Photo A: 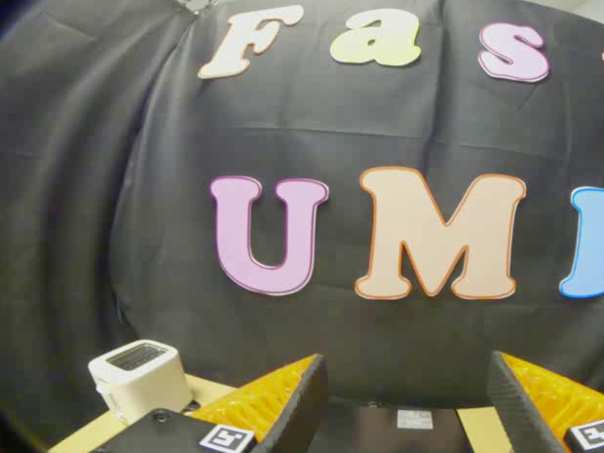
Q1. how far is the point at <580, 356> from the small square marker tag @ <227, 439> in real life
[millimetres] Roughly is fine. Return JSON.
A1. {"answer_mm": 884}

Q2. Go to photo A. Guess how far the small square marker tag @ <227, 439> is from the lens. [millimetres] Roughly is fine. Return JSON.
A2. {"answer_mm": 69}

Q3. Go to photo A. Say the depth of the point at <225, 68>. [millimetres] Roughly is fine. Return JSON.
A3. {"answer_mm": 801}

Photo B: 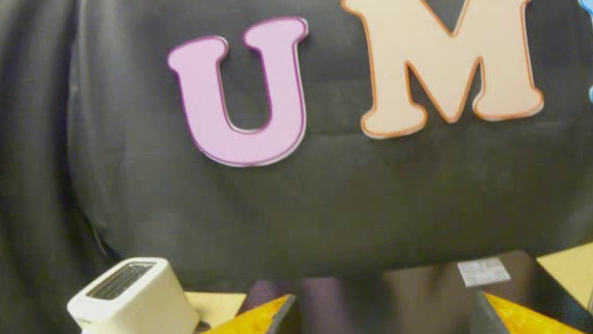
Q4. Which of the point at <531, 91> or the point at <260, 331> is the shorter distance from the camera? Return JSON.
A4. {"answer": "point at <260, 331>"}

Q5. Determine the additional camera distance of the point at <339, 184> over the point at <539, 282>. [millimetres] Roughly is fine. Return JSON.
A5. {"answer_mm": 381}

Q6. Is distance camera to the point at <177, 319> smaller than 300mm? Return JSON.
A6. {"answer": false}

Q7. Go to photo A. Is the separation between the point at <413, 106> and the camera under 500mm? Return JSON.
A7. {"answer": false}

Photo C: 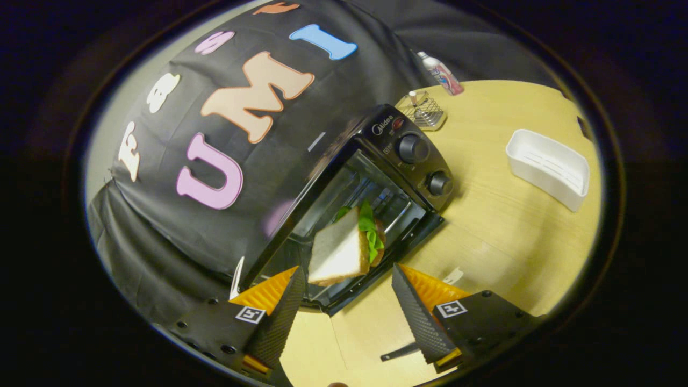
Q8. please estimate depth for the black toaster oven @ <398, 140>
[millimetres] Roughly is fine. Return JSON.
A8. {"answer_mm": 161}

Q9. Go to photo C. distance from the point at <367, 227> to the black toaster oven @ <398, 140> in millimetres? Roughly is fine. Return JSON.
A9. {"answer_mm": 111}

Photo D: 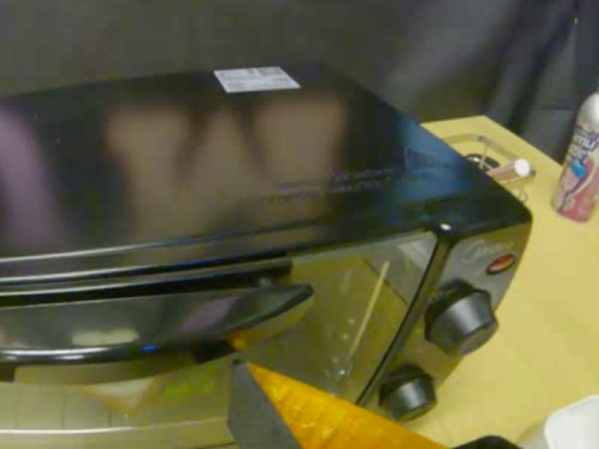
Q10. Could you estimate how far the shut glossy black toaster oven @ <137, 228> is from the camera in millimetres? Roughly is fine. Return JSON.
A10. {"answer_mm": 152}

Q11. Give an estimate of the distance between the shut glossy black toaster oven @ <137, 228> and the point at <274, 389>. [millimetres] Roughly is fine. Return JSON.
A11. {"answer_mm": 74}

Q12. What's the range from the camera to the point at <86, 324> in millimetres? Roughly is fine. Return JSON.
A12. {"answer_mm": 119}

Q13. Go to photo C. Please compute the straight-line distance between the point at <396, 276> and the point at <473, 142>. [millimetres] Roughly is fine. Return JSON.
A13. {"answer_mm": 331}

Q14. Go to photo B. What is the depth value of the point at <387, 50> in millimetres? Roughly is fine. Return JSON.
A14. {"answer_mm": 544}

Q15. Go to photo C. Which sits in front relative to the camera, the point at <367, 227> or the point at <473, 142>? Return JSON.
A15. {"answer": "point at <367, 227>"}

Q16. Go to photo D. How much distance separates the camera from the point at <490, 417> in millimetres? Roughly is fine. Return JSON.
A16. {"answer_mm": 318}

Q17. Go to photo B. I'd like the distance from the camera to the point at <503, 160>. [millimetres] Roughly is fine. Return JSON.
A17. {"answer_mm": 556}

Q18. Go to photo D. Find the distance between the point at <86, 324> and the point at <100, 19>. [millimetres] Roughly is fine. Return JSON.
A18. {"answer_mm": 524}

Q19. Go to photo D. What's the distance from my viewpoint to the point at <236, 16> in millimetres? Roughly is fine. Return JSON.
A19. {"answer_mm": 563}

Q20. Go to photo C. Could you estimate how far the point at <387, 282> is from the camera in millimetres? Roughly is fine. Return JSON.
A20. {"answer_mm": 251}

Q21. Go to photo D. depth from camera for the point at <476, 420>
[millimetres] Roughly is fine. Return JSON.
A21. {"answer_mm": 316}

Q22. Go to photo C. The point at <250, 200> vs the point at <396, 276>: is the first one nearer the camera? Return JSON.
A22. {"answer": false}

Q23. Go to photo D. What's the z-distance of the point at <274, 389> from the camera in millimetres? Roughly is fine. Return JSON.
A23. {"answer_mm": 133}

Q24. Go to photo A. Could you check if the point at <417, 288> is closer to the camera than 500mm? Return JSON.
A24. {"answer": false}

